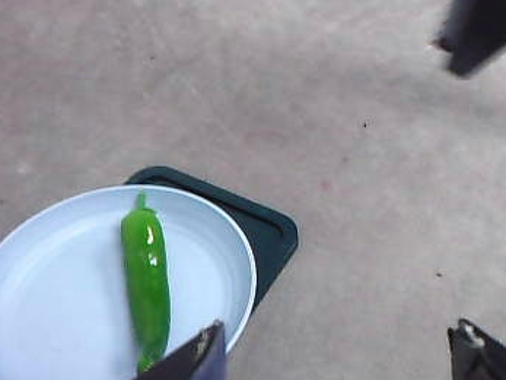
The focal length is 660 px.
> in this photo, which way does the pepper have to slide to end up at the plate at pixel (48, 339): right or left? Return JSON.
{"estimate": "left"}
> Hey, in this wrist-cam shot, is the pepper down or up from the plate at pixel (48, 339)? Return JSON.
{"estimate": "up"}
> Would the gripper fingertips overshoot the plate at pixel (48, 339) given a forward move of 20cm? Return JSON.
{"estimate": false}
